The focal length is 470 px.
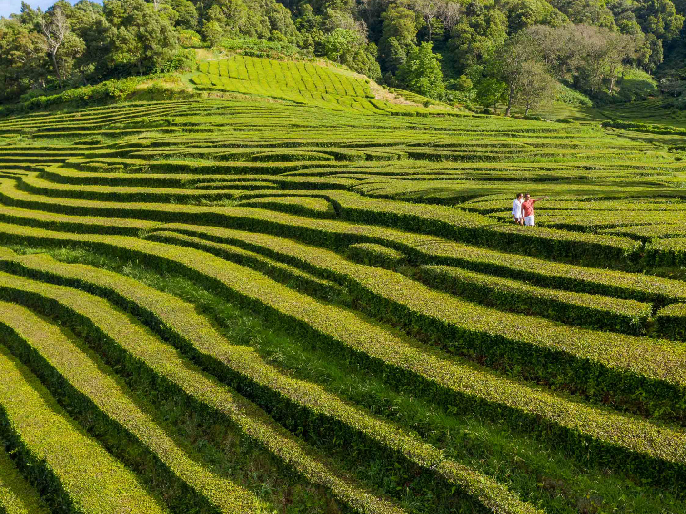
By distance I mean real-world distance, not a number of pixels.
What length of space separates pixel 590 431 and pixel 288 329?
674cm

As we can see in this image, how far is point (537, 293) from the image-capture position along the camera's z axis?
1030 centimetres

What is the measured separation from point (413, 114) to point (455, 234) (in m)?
37.8

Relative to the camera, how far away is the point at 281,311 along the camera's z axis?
11679 millimetres

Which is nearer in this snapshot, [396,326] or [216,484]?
[216,484]

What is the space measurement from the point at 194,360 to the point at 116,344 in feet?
7.30

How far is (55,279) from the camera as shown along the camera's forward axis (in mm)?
16197

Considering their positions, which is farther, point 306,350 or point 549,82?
point 549,82

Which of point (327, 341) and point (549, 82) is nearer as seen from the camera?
point (327, 341)

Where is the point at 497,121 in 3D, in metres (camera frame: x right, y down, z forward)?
(13.00, -11.41, 39.35)

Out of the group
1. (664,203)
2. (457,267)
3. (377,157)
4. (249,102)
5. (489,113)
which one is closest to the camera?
(457,267)

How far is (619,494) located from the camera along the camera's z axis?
265 inches

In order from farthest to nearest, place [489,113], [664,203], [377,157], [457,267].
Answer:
[489,113]
[377,157]
[664,203]
[457,267]

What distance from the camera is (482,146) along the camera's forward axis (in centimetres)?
2610

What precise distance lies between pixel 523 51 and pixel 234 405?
5848 centimetres

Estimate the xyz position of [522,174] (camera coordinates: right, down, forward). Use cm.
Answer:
(754, -346, 1967)

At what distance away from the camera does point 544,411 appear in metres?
7.73

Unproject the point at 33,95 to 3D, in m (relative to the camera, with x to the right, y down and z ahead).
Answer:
(-40.78, -21.28, 61.19)

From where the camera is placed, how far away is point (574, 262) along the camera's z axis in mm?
12032

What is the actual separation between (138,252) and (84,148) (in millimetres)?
23335

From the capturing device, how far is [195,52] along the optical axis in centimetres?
6458

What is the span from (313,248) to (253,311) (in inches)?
141

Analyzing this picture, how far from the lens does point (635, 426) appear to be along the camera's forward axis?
23.8ft
